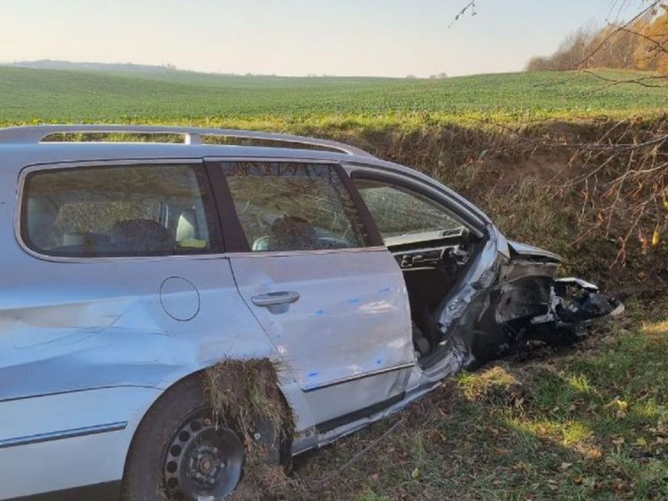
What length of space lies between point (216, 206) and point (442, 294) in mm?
2153

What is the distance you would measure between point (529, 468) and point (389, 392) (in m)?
0.86

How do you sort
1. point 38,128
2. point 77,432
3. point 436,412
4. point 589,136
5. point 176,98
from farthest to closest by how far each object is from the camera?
point 176,98
point 589,136
point 436,412
point 38,128
point 77,432

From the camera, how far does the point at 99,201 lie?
9.82 feet

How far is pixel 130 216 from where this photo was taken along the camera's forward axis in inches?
120

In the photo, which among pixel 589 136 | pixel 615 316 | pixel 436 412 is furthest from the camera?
pixel 589 136

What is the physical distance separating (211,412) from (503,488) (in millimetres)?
1551

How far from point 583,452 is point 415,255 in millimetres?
1939

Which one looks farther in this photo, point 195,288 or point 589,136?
point 589,136

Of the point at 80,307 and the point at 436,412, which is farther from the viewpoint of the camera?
the point at 436,412

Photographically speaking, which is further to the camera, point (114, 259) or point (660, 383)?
point (660, 383)

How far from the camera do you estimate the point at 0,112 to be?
91.1 feet

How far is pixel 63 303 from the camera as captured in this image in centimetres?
256

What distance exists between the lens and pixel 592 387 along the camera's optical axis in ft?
14.5

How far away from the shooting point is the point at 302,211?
3.69m

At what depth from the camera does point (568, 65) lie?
456 centimetres

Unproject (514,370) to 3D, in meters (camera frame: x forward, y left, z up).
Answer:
(4.61, -1.27, -0.85)

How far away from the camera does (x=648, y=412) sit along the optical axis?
4.02 meters

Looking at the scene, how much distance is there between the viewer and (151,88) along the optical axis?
155 feet

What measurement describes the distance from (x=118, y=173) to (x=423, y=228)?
3042 mm

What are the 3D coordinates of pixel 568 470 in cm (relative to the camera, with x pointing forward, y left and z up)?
(347, -125, -117)

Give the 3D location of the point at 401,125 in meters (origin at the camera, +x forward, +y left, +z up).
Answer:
(10.99, -1.14, 2.10)

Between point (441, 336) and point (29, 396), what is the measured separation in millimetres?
2786
